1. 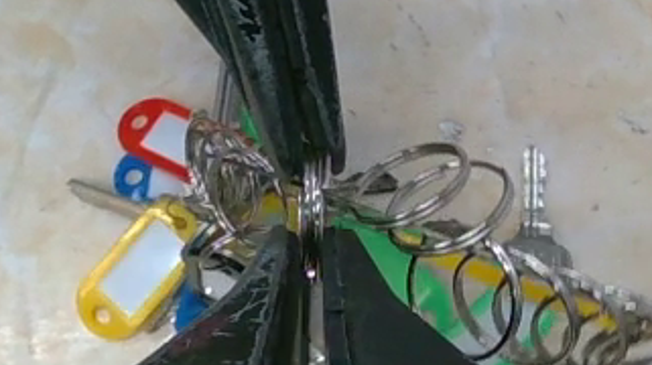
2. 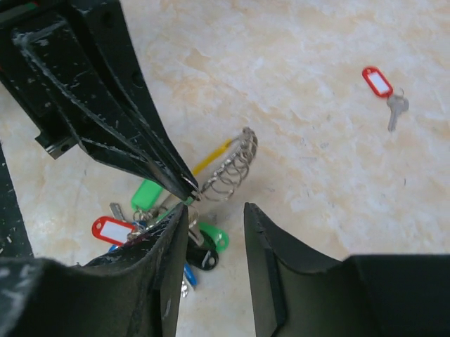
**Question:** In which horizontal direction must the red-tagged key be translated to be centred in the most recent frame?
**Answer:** left

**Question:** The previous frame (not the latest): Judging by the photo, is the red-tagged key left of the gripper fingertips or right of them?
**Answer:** left

